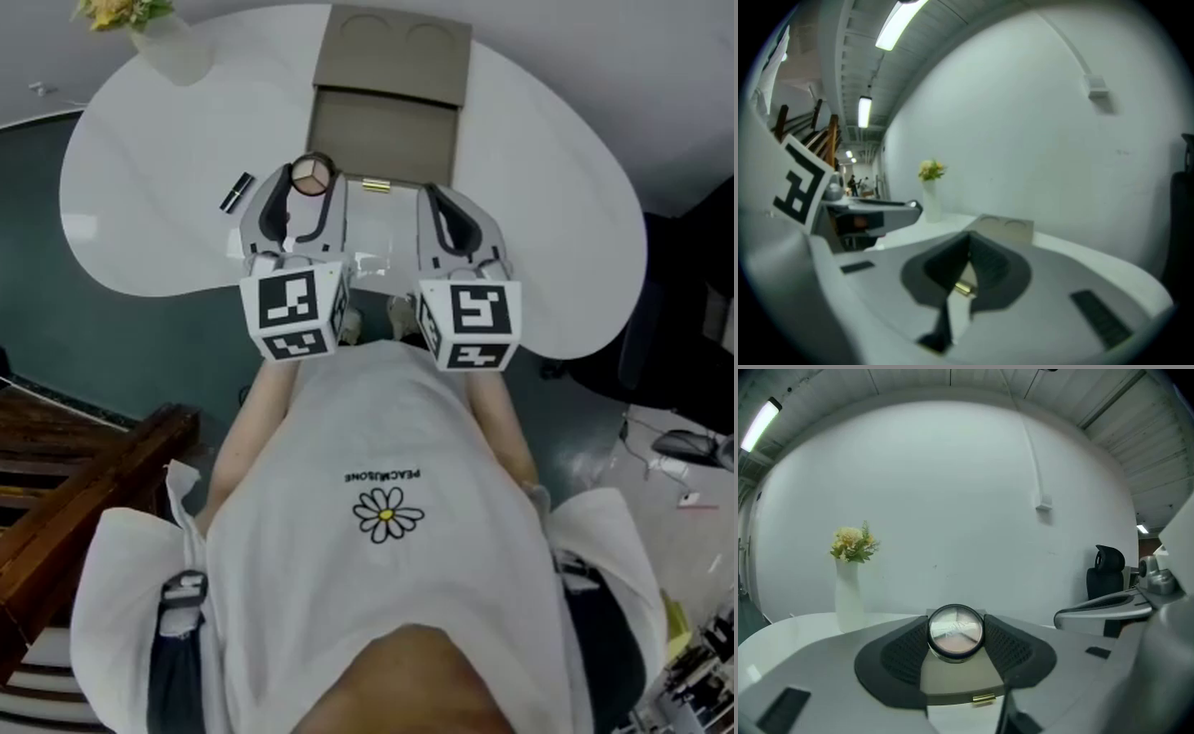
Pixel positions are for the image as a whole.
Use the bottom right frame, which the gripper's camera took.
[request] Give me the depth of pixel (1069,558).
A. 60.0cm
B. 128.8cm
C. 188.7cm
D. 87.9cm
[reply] A.
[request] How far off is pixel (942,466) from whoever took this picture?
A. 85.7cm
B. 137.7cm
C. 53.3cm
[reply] C.
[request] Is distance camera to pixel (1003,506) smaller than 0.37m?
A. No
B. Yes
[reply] A.
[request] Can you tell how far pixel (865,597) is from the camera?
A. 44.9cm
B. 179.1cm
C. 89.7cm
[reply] A.
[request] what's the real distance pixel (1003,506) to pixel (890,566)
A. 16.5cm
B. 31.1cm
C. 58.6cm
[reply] C.
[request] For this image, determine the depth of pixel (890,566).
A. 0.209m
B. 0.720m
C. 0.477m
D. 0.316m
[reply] C.
